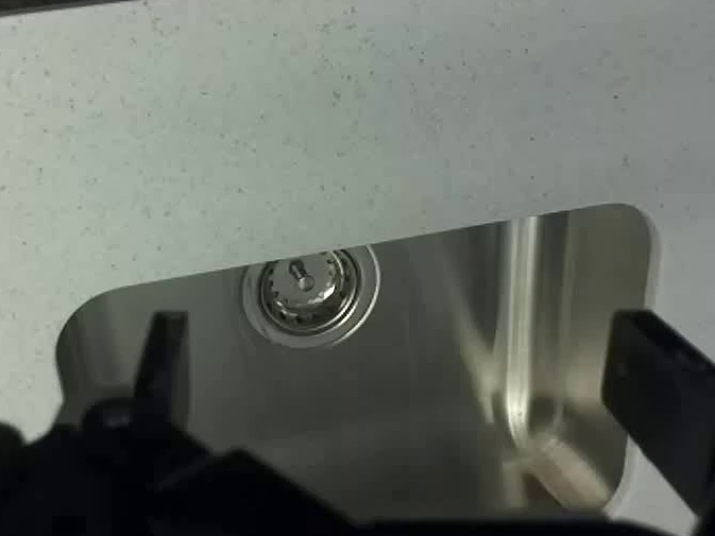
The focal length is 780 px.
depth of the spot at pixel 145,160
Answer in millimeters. 400 millimeters
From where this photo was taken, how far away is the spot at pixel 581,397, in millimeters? 677 millimeters
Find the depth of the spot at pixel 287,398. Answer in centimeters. 68.4 centimeters
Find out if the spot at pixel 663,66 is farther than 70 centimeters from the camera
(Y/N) N
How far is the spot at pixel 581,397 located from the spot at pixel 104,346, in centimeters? 38.9 centimeters
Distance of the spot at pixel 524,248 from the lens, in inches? 26.2 inches
